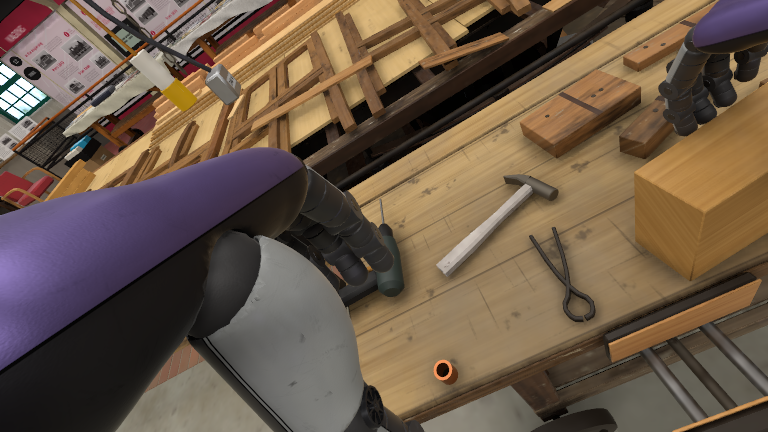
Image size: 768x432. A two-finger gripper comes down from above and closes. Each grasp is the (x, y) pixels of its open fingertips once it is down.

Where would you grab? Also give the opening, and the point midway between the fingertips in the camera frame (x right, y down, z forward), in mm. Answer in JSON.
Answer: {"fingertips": [[439, 387], [456, 361]], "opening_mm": 54, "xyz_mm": [113, 278, 625]}

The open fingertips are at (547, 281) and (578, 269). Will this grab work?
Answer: Yes

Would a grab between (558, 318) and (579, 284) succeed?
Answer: Yes

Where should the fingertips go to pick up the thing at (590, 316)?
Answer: [[547, 277], [575, 269]]

